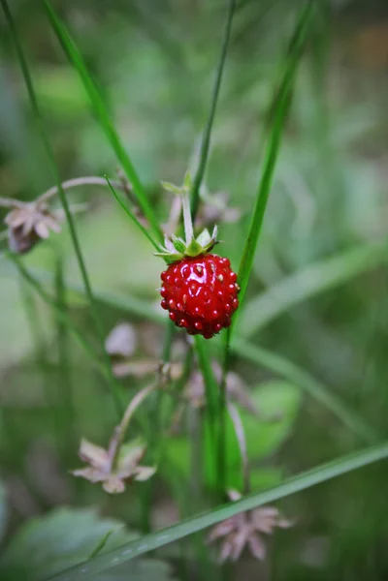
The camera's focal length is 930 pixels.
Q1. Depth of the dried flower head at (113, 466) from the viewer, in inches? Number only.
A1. 6.1

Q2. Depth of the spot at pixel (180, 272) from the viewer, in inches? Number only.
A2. 5.6

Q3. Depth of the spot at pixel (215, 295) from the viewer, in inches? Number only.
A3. 5.5

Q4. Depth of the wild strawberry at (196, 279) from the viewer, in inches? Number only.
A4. 5.5

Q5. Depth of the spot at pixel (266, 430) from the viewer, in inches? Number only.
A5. 7.6

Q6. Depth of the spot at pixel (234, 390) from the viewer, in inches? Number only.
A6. 6.8

